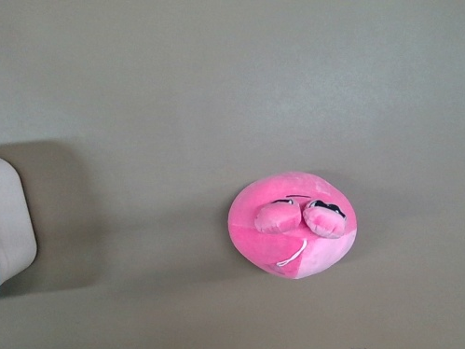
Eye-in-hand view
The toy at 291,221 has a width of 17.9 centimetres.
